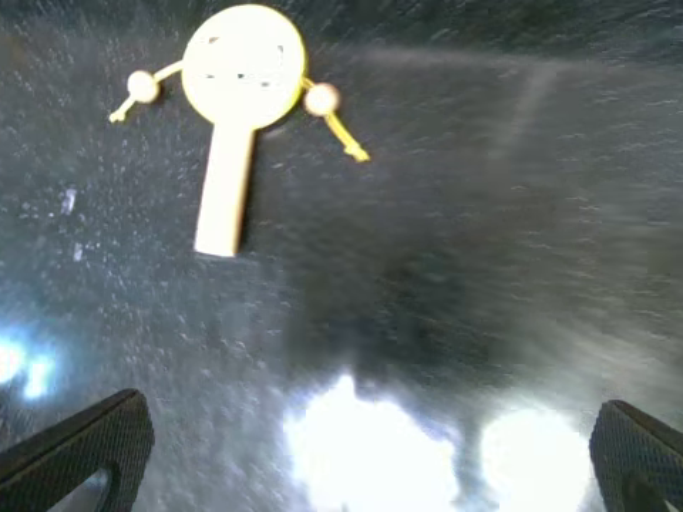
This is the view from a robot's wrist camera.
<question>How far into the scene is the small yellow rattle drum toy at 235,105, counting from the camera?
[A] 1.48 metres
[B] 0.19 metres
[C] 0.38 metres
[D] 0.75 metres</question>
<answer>B</answer>
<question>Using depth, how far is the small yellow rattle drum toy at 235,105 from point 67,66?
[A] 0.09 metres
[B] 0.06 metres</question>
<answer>A</answer>
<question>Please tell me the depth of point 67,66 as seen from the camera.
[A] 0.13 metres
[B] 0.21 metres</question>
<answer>B</answer>
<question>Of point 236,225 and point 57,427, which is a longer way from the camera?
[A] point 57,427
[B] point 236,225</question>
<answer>B</answer>
